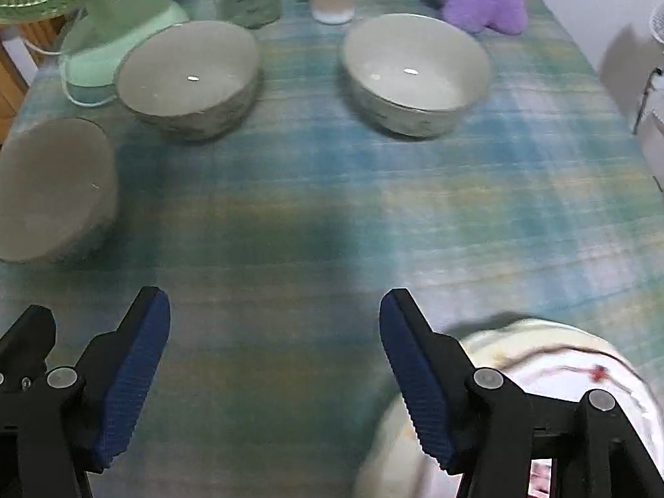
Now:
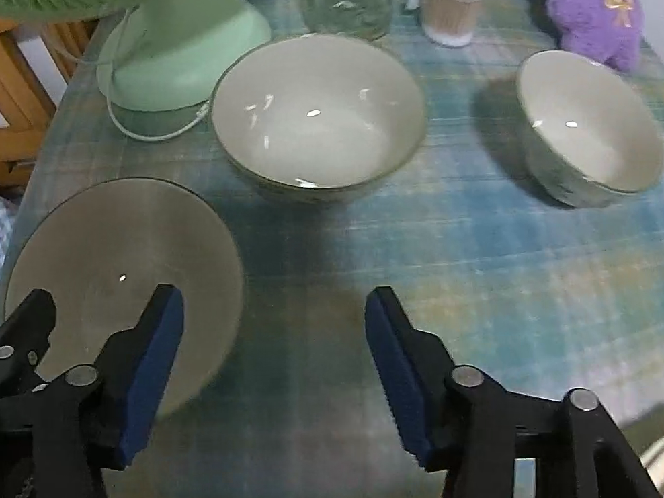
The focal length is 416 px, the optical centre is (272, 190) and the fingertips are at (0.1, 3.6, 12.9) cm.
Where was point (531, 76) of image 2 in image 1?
[364, 35]
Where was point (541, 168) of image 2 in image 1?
[362, 103]
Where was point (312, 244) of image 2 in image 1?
[187, 167]
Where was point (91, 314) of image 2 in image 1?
[22, 240]
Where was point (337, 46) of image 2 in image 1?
[208, 29]
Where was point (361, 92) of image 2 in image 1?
[225, 61]
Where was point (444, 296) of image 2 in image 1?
[281, 203]
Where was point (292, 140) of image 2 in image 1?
[175, 97]
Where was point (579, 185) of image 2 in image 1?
[390, 111]
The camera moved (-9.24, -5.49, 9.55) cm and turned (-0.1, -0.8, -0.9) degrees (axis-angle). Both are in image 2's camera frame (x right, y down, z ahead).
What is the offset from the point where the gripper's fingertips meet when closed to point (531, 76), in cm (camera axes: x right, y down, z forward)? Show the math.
In image 1: (364, 35)
Lens distortion: too large to triangulate
Estimated depth: about 23.9 cm
Right of the camera: about 17.9 cm
Down from the camera: about -7.9 cm
Offset = (right, down, depth) - fingertips = (17.9, -7.9, 23.9) - (0.1, 3.6, 12.9) = (17.8, -11.5, 11.0) cm
Between the fingers? no
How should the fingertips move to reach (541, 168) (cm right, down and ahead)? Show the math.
In image 1: (362, 103)
Lens distortion: too large to triangulate
Estimated depth: about 22.2 cm
Right of the camera: about 16.9 cm
Down from the camera: about -1.4 cm
Offset = (right, down, depth) - fingertips = (16.9, -1.4, 22.2) - (0.1, 3.6, 12.9) = (16.8, -5.0, 9.3) cm
Between the fingers? no
